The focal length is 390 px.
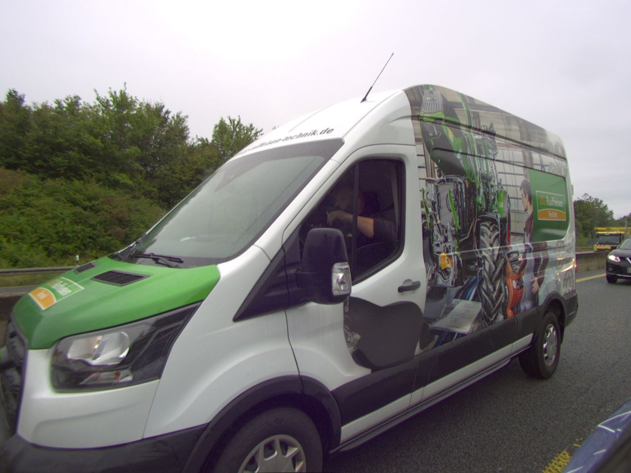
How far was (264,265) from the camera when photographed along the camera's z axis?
400 cm

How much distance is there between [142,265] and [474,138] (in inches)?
106

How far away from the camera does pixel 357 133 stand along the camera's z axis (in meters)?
2.49

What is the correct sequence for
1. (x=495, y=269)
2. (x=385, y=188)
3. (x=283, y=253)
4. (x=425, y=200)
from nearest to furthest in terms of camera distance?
1. (x=425, y=200)
2. (x=385, y=188)
3. (x=495, y=269)
4. (x=283, y=253)

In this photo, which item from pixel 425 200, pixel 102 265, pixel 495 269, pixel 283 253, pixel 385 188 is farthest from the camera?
pixel 283 253

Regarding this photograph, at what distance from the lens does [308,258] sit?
2.85 m

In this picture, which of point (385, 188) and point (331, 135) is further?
point (385, 188)

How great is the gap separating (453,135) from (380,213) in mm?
863

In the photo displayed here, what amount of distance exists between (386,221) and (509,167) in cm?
178

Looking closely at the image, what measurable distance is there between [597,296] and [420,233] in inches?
394

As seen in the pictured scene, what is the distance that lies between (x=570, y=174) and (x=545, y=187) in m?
0.90

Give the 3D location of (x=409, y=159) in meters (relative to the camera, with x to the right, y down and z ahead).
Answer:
(0.63, -0.50, 2.66)

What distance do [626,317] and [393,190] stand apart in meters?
7.19

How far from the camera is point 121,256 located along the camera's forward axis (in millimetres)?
2673

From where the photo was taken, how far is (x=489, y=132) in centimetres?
345

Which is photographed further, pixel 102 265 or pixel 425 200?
pixel 425 200

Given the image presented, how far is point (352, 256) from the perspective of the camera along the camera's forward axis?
2.59 meters

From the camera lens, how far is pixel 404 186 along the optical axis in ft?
9.04

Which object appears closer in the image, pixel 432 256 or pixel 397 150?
pixel 397 150

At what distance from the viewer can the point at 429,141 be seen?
280 cm

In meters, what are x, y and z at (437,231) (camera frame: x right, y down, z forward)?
(0.85, -0.04, 2.79)

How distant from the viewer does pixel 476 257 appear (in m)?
3.12

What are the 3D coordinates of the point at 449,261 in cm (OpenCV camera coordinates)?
(95, 17, 285)
